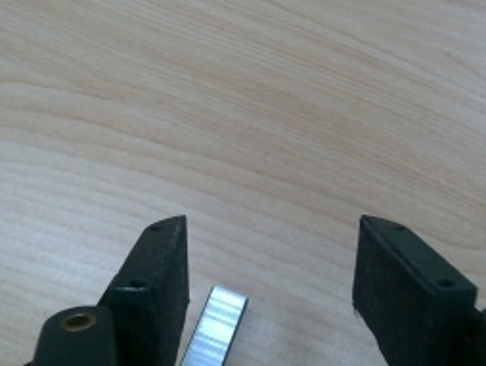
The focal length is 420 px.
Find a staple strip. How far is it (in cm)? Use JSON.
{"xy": [211, 342], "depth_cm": 13.0}
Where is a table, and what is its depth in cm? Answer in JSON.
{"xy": [410, 108], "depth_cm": 18.4}
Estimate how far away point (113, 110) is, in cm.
17.6
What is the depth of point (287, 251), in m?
0.154
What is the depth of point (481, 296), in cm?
15.0
